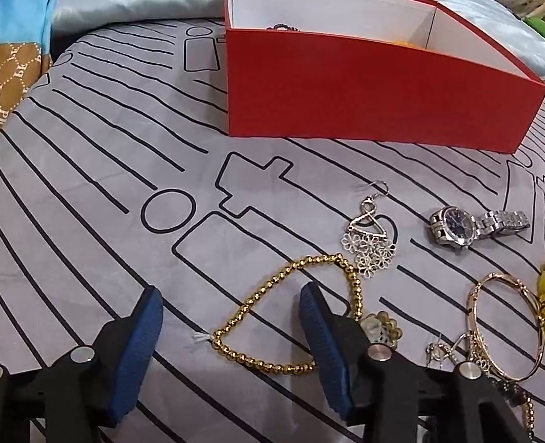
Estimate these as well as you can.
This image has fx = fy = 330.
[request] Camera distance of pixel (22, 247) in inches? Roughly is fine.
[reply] 5 inches
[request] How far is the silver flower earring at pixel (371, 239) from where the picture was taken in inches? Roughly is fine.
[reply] 6 inches
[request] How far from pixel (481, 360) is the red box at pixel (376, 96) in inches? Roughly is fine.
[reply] 6 inches
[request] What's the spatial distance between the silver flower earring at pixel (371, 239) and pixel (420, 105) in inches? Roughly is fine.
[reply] 4 inches
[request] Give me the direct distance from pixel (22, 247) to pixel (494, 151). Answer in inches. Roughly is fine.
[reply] 12 inches
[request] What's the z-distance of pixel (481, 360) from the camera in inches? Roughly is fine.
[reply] 4 inches
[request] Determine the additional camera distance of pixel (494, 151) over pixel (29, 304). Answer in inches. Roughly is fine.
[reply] 4 inches
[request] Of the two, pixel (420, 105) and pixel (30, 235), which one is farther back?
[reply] Pixel (420, 105)
